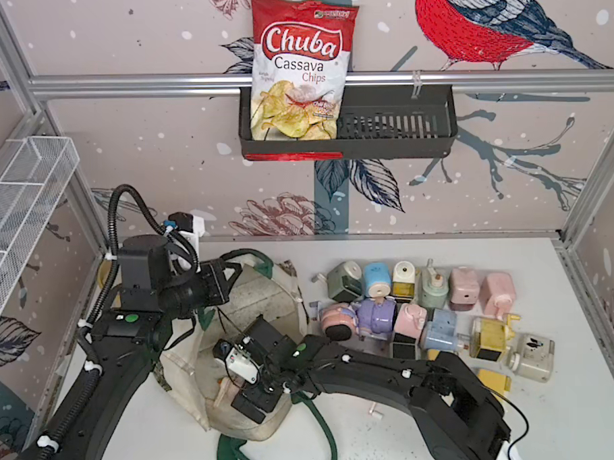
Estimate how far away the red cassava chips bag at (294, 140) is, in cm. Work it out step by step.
Opposite edges: (251, 140), (336, 140)
True span: about 15.8 cm
Span in the image = 336 - 251 = 85 px
Focal length: about 490 px
Distance = focal length * true span / span in the image = 490 * 15.8 / 85 = 91.1 cm
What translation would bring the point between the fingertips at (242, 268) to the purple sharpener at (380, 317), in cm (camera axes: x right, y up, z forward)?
25.8, -9.7, 19.3
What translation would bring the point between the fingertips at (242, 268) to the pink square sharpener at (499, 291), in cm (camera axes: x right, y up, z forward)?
51.1, -4.4, 21.4
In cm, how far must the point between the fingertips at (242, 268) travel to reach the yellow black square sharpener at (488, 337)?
52.1
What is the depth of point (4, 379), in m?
0.89
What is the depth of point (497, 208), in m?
1.23
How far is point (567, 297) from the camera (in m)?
1.12
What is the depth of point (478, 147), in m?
1.10
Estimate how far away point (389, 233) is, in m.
1.27
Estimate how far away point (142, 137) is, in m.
1.06
